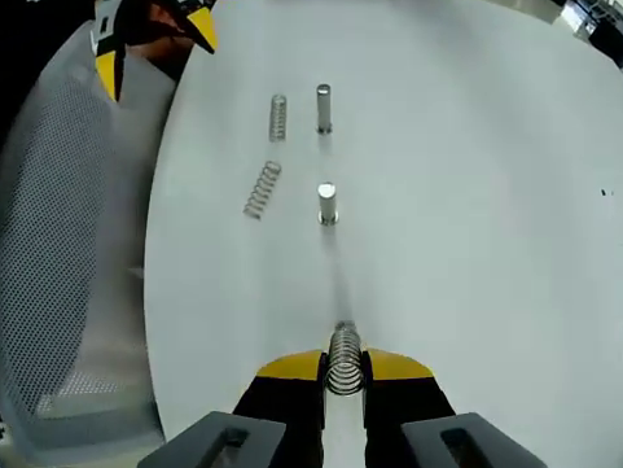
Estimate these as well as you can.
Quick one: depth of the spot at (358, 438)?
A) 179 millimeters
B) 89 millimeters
A)
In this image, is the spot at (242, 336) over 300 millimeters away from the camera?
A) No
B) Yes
A)
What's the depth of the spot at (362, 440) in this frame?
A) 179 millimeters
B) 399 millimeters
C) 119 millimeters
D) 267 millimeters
A)
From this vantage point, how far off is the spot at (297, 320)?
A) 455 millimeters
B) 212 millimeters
B)
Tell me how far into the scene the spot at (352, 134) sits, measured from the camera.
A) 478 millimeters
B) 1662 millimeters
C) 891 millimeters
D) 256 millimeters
D)
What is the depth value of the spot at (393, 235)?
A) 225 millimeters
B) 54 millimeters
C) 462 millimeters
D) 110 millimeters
A)
